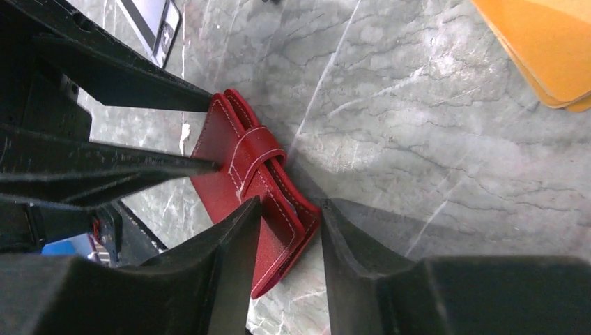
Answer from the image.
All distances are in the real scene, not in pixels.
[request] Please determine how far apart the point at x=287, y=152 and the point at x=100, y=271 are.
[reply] 13.1 centimeters
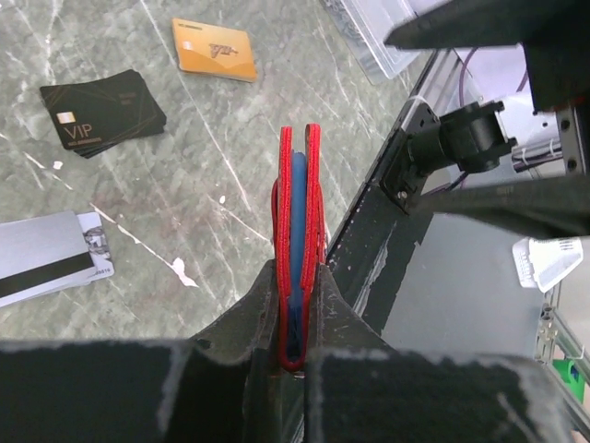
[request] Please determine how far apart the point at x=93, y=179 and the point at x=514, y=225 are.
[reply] 31.7 centimeters
